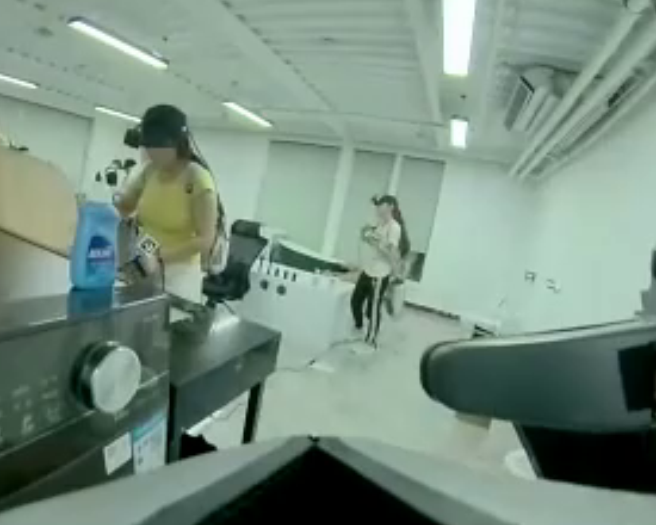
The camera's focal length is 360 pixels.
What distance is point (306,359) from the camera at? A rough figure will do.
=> 291cm
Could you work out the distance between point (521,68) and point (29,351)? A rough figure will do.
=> 341cm
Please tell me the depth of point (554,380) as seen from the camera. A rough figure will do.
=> 10cm
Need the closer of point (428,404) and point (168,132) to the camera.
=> point (168,132)
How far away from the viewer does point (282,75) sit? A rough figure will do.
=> 364cm
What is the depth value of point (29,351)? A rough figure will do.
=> 19cm
